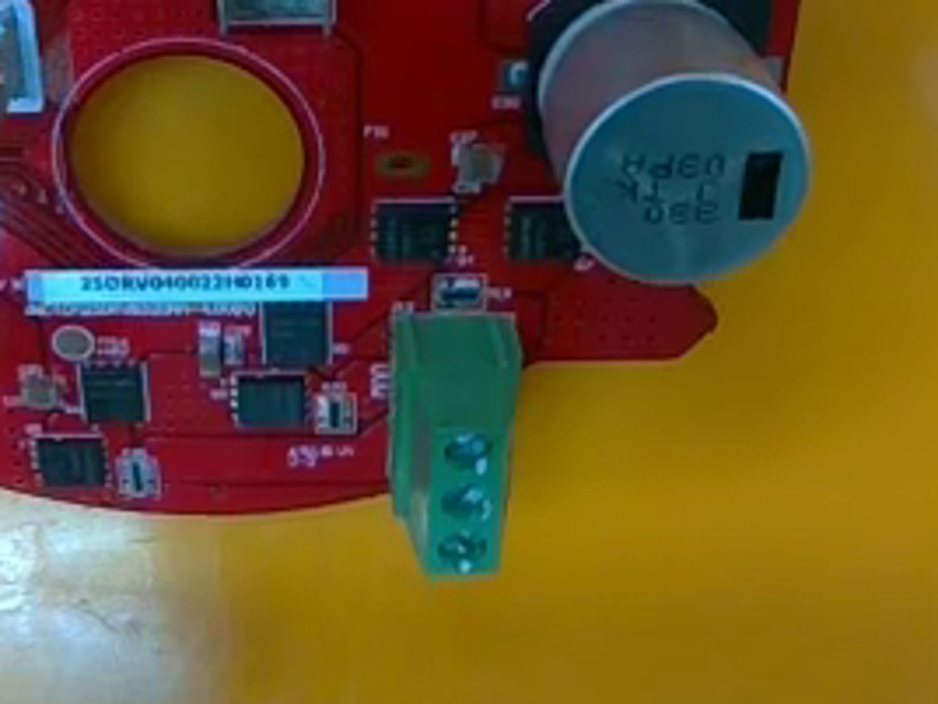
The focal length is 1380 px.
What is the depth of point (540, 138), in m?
0.107
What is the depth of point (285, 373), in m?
0.118
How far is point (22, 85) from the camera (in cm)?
10.5
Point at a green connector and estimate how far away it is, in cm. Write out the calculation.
Pixel: (456, 394)
Edge pixels: (456, 313), (456, 572)
Size in pixels = 572 - 313 = 259 px
Real size ~ 2.1 cm
Distance from the camera = focal length * real size / size in pixels = 1380 * 2.1 / 259 = 11.2 cm
